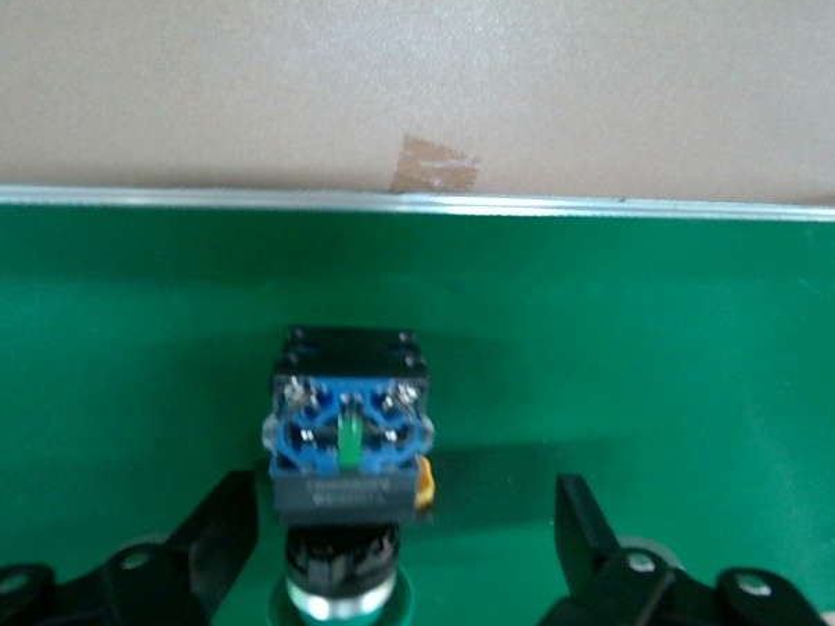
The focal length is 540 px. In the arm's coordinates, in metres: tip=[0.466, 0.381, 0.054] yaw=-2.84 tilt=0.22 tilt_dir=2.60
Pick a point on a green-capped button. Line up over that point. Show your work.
Green-capped button: at (345, 448)
Where the gripper would land: (411, 490)
Offset right in the image ≈ -0.016 m
Offset up in the image ≈ 0.040 m
Image right, in the arm's axes = (cos(yaw), sin(yaw)) = (cos(-2.84), sin(-2.84)) = (-0.955, -0.297)
Image up, in the arm's axes = (-sin(yaw), cos(yaw)) = (0.297, -0.955)
Move = offset right × image right + offset up × image up = -0.016 × (-0.955, -0.297) + 0.040 × (0.297, -0.955) = (0.027, -0.033) m
New position = tip + move = (0.466, 0.381) + (0.027, -0.033) = (0.493, 0.348) m
Distance to move = √(0.027² + (-0.033)²) = 0.043 m
Lined up already (within 0.02 m)? 0.043 ≥ 0.02, so no
